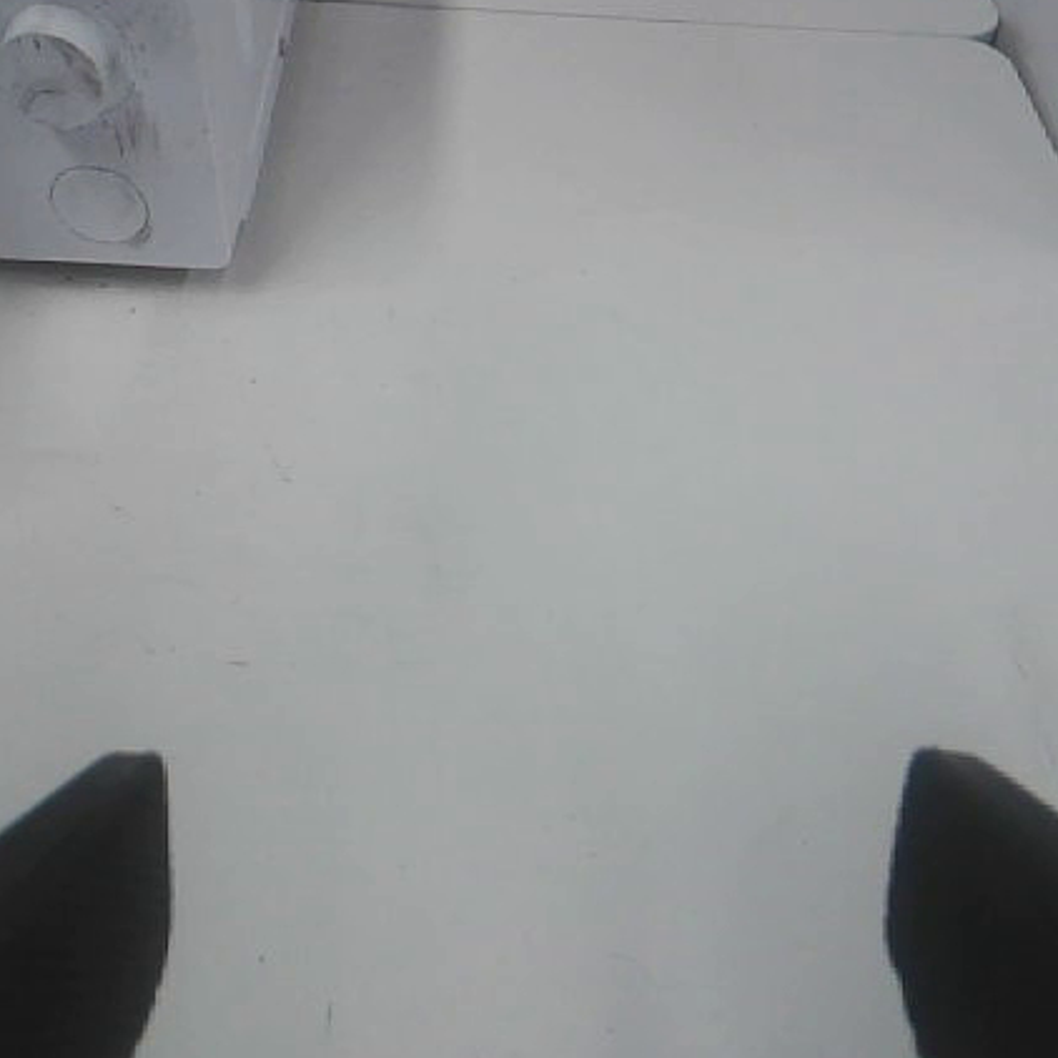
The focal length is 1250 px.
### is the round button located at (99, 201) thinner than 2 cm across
No.

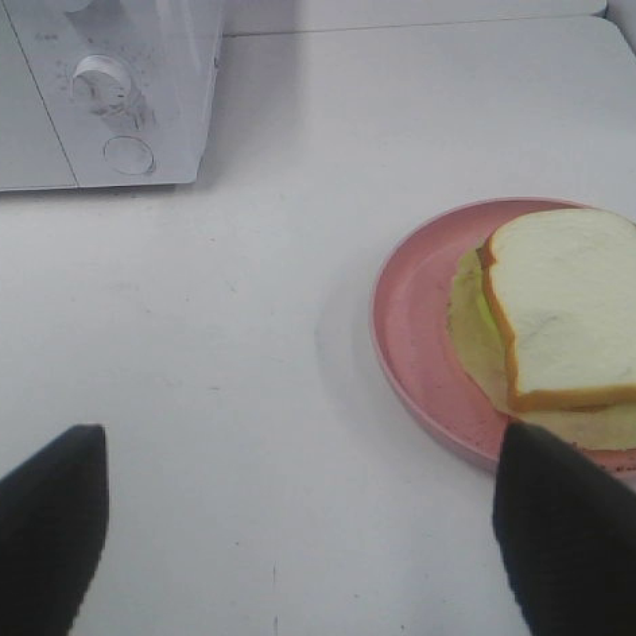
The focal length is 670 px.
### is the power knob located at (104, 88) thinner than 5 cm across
Yes.

